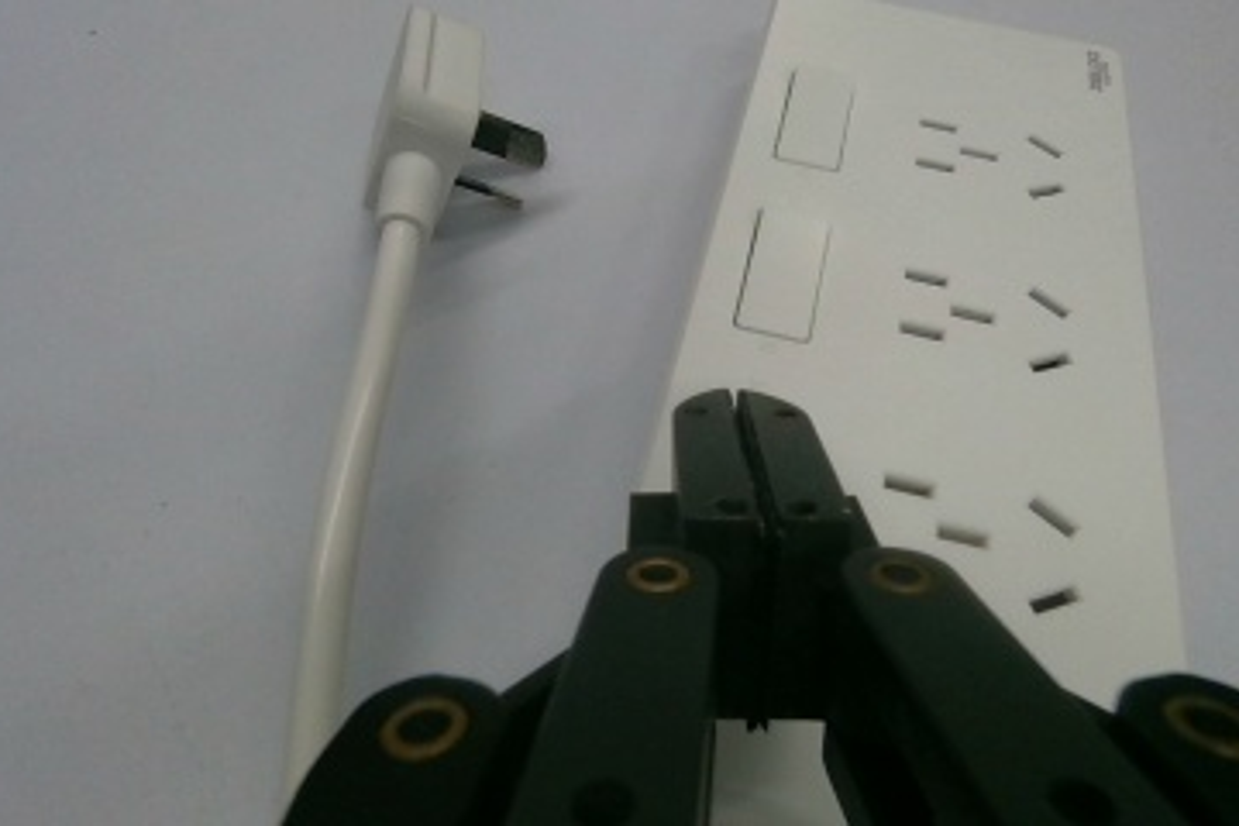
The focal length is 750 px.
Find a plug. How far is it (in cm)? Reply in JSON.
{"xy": [431, 129], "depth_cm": 14.5}
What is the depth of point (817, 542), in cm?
7.8
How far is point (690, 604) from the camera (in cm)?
6.8
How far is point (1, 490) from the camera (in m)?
0.14
